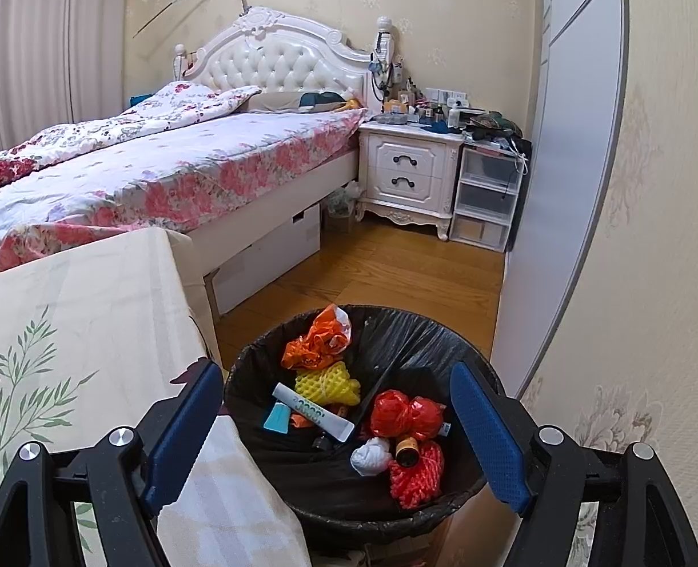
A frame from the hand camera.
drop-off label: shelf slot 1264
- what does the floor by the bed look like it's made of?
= it looks like it's made of wood.
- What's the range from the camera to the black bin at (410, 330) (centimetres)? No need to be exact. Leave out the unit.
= 41
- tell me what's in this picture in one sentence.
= a gripper is held over a black-lined trash bin with colorful wrappers and a tube in it, in a bedroom with a floral-covered bed and a white nightstand.
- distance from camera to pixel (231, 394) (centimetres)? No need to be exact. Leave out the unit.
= 31
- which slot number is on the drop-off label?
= slot 1264
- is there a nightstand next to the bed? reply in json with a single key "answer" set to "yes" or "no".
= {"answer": "yes"}
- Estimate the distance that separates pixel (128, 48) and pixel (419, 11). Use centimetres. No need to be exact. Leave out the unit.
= 263
